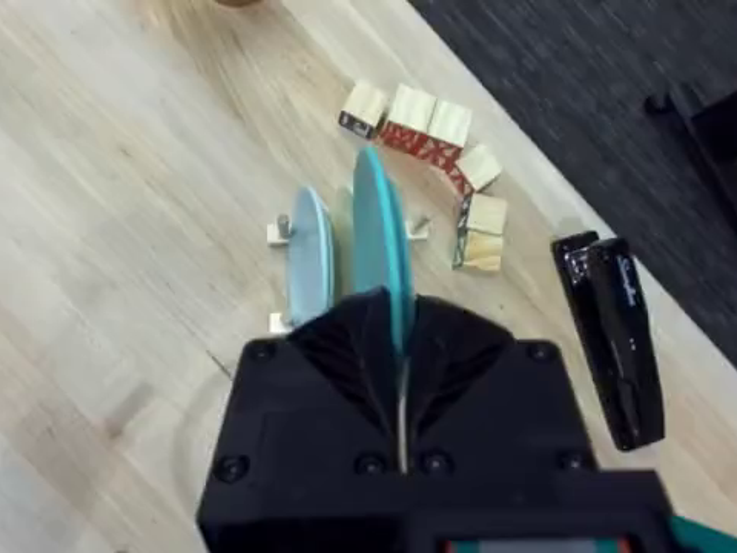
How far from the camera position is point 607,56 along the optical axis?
4.825 feet

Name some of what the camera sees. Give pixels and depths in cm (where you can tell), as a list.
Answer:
- rack [277, 232]: 43.0 cm
- black stapler [613, 332]: 43.5 cm
- pale blue plate [307, 269]: 37.7 cm
- teal plate [378, 245]

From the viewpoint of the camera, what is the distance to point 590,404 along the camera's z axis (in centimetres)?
46.5

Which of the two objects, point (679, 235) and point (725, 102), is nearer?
point (725, 102)

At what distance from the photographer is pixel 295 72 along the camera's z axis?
46.1 cm

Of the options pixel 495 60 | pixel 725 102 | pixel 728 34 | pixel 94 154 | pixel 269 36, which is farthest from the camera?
pixel 728 34

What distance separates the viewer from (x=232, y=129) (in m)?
0.449

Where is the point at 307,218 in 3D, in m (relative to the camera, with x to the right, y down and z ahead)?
(-0.040, -0.038, 0.372)

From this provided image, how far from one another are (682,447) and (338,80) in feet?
1.404

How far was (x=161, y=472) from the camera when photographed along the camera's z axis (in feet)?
1.365

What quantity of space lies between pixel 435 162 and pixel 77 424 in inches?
13.12

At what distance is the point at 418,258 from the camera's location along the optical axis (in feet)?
1.504

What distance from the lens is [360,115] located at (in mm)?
433

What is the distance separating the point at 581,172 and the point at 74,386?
1316 mm

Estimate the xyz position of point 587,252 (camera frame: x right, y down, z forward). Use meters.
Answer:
(0.183, -0.020, 0.461)

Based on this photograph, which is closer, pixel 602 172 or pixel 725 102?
pixel 725 102

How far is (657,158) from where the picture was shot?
145.7 centimetres

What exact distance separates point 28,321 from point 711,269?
154.7 centimetres
